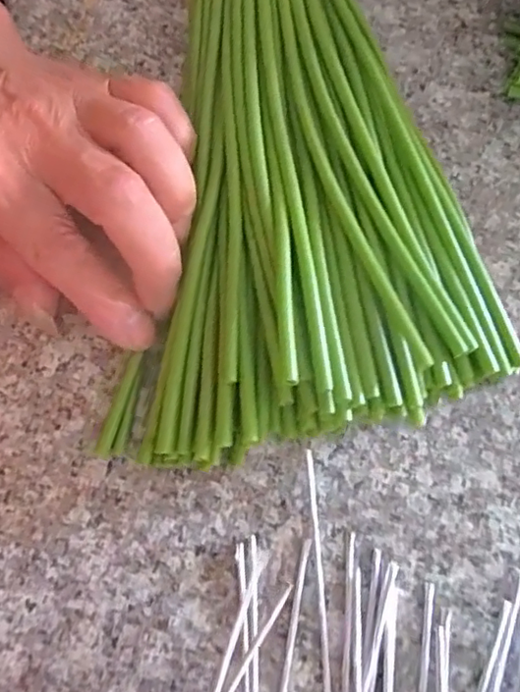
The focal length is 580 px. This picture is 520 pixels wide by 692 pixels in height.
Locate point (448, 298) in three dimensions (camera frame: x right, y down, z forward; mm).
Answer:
(67, -17, 203)

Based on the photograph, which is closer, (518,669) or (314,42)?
(518,669)

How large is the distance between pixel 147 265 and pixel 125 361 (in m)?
0.048

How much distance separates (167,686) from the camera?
0.206 meters

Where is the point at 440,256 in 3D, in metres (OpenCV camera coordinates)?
(0.066, -0.033, 0.208)

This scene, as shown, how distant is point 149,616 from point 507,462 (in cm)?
13.6

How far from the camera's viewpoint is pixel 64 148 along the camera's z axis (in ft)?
0.665

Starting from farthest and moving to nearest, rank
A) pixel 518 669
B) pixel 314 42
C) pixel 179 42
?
pixel 179 42, pixel 314 42, pixel 518 669

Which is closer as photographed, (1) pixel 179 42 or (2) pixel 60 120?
(2) pixel 60 120

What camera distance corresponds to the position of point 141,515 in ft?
0.728

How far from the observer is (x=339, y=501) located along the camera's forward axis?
216mm

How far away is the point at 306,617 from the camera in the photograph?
0.207 meters

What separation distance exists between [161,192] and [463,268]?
11.3 centimetres

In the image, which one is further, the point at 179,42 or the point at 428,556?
the point at 179,42

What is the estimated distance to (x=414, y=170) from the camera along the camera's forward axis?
21.2 centimetres

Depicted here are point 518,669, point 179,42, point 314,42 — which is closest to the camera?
point 518,669

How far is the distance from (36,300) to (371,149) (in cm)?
14.1

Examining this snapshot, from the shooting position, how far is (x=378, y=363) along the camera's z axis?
0.199 metres

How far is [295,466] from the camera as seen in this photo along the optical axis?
22.0cm

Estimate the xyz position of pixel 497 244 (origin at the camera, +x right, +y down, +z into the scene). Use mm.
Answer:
(101, -43, 238)

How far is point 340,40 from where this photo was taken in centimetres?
22.5

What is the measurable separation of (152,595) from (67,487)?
50 mm

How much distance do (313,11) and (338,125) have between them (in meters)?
0.058
